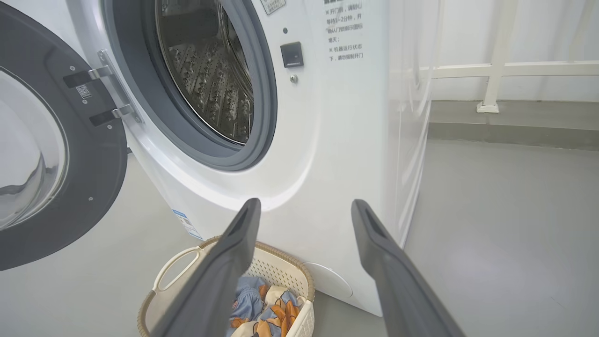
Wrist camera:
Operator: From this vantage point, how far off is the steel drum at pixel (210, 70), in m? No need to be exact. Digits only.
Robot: 0.64
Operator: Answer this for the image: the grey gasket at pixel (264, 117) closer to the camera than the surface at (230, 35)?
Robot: yes
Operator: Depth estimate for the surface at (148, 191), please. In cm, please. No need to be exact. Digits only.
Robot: 108
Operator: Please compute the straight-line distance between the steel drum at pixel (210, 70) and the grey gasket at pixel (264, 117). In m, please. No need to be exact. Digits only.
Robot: 0.47
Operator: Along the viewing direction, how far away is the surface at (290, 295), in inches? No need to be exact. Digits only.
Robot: 18
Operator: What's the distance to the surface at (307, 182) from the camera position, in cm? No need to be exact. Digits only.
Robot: 30
